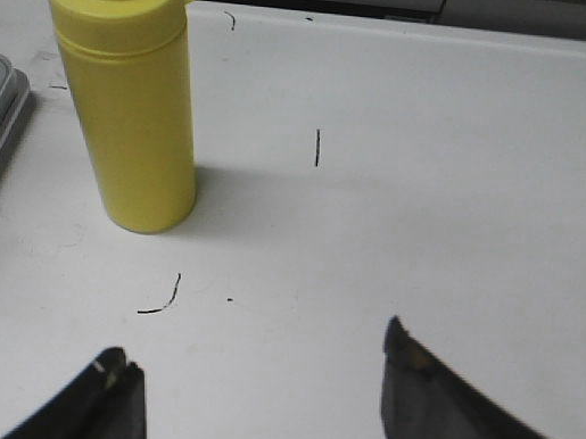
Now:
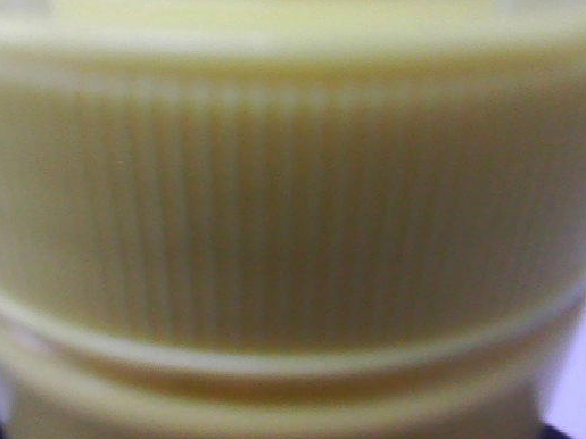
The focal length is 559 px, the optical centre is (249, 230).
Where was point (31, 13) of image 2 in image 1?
out of view
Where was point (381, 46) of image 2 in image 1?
out of view
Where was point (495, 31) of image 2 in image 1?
out of view
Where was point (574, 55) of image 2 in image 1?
out of view
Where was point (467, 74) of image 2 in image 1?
out of view
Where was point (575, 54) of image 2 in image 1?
out of view
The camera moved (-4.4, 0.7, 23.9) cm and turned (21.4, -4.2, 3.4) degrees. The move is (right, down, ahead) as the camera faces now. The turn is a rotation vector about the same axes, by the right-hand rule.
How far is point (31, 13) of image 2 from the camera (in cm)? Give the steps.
Same point in image 1: out of view, so can't triangulate
Depth by eye: about 13.1 cm
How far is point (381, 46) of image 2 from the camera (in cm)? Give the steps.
Same point in image 1: out of view, so can't triangulate
Depth by eye: about 9.5 cm
